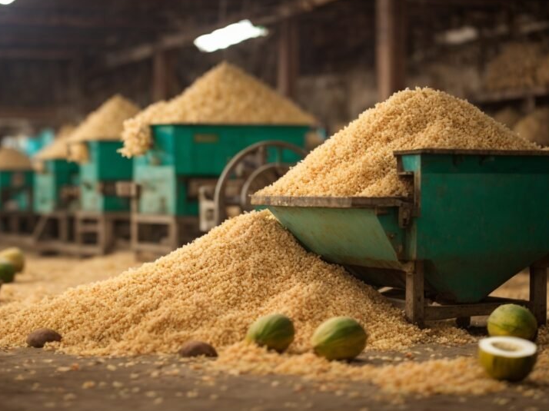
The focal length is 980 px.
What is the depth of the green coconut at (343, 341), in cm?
577.7
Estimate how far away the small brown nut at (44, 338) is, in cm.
655.5
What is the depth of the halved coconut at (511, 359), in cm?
520.7
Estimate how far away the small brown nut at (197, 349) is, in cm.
599.6
